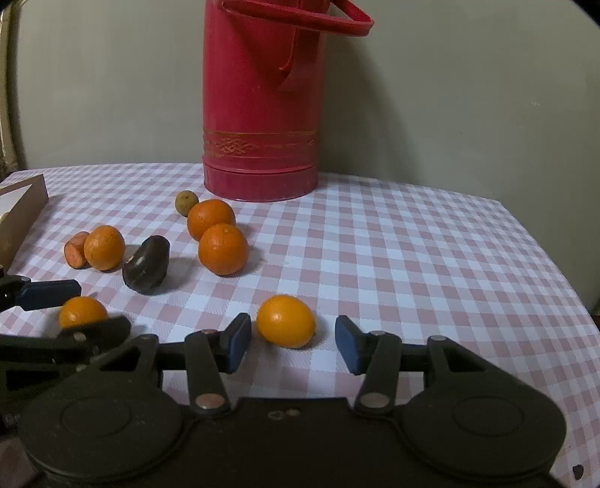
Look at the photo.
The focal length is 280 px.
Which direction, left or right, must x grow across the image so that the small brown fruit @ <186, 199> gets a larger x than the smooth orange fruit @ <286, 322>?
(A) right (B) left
(B) left

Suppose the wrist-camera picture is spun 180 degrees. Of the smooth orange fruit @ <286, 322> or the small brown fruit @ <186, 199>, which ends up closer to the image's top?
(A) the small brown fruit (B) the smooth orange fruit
(B) the smooth orange fruit

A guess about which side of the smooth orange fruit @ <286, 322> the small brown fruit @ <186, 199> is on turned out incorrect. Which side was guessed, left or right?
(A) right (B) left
(A) right

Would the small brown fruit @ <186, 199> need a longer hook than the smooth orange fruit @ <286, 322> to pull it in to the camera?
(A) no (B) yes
(B) yes

